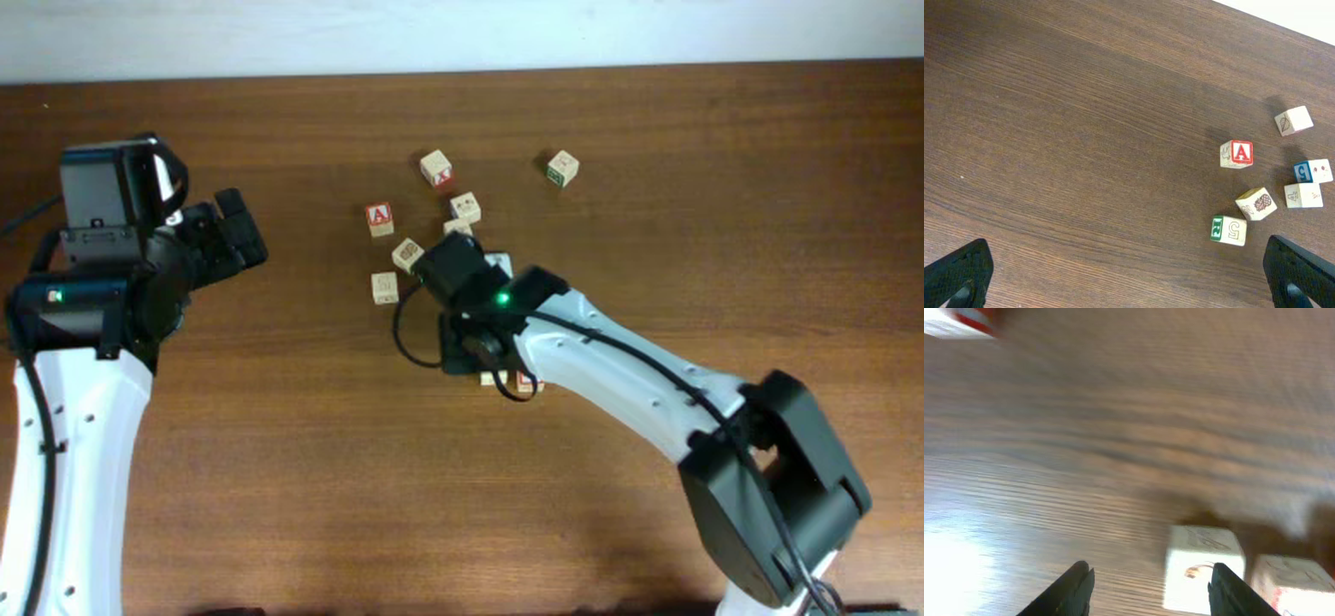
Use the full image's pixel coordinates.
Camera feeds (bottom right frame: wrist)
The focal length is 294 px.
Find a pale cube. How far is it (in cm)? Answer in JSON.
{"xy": [1199, 564], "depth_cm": 12.5}
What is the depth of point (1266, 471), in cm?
14.2
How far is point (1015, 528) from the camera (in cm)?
16.1
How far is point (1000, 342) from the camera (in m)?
0.15
